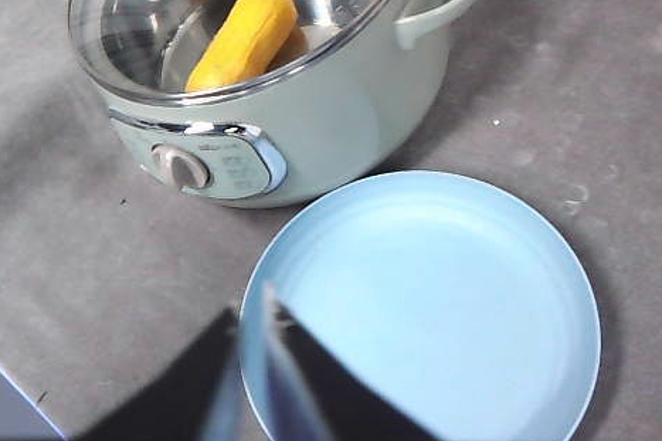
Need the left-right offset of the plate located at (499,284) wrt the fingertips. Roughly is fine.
14 centimetres to the right
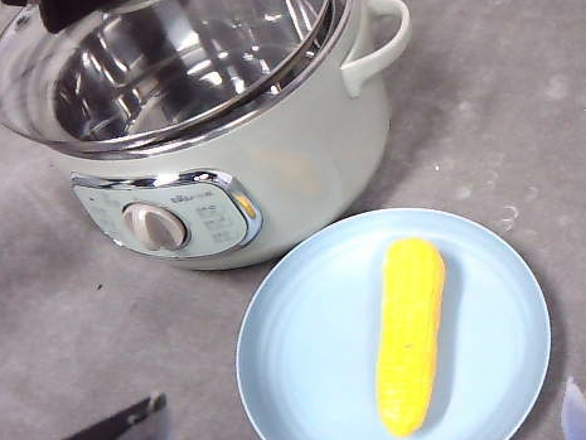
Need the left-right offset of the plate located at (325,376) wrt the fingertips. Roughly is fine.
3 centimetres to the left
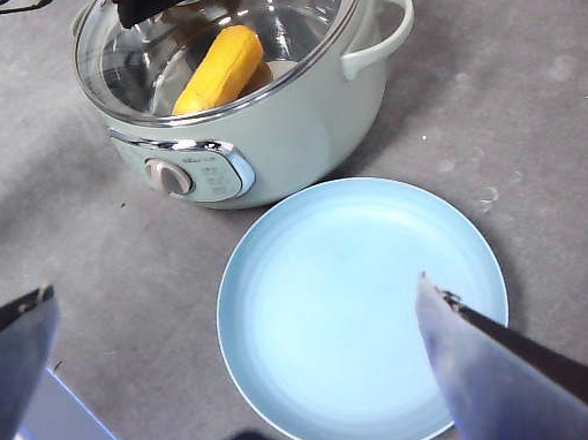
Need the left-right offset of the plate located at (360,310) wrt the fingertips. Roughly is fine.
9 centimetres to the right
